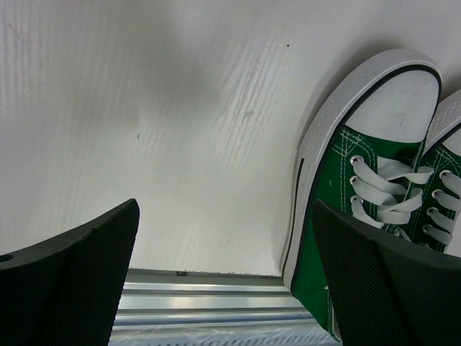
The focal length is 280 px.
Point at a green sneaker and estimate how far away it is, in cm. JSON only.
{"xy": [361, 151], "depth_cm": 20.5}
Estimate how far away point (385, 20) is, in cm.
19.9
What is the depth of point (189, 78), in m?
0.185
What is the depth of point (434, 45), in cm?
21.9
